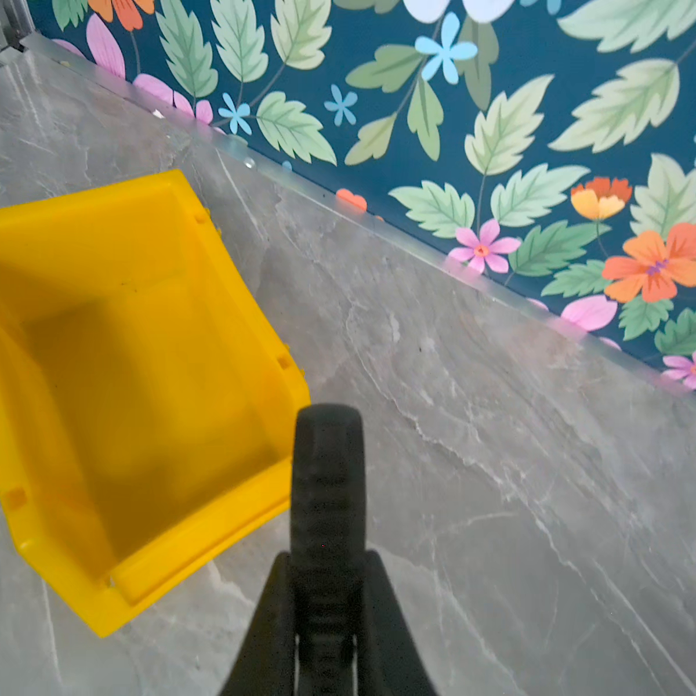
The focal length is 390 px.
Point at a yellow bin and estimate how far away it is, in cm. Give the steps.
Pixel: (49, 207)
Edges: (73, 194), (195, 572)
Size in the image = √((195 - 73)² + (572 - 194)²) = 397 px
True size ≈ 18.2 cm
Depth = focal length × true size / size in the image = 390 × 18.2 / 397 = 17.9 cm
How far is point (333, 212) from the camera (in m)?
0.351
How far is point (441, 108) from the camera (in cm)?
29.8
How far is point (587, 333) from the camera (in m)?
0.387
